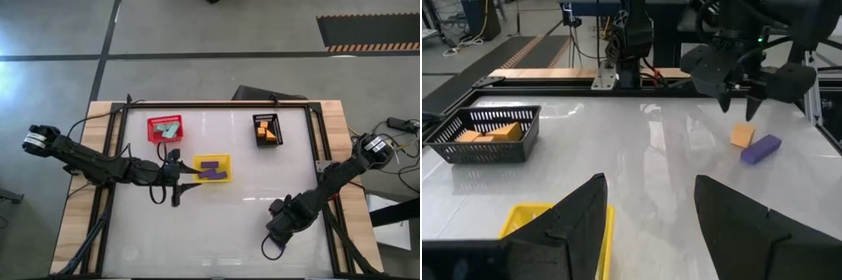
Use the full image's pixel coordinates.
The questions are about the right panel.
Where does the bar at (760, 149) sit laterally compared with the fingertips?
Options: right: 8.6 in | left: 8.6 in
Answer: right: 8.6 in
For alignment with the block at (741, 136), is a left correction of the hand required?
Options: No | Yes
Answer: No
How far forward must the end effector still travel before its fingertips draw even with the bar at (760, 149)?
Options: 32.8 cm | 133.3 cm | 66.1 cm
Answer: 32.8 cm
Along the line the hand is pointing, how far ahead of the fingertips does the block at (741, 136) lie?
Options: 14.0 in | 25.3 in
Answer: 14.0 in
